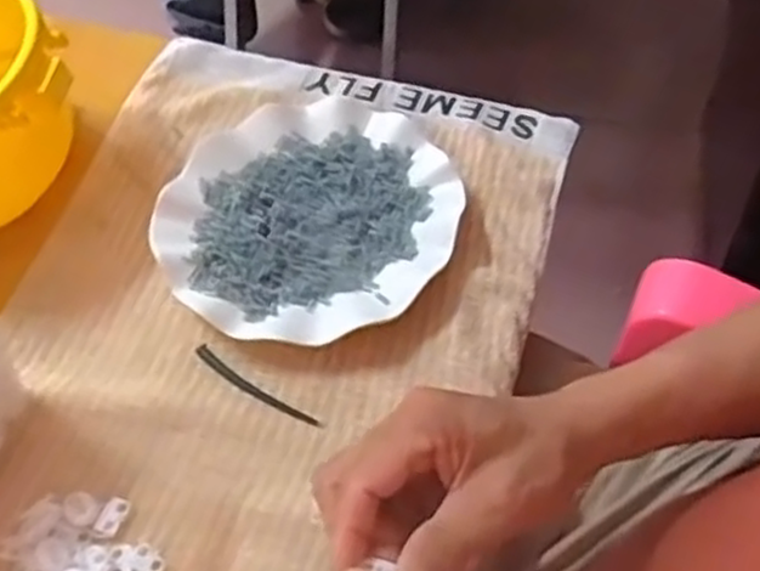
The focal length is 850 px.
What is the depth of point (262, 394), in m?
0.48
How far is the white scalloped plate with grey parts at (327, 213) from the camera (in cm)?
54.4
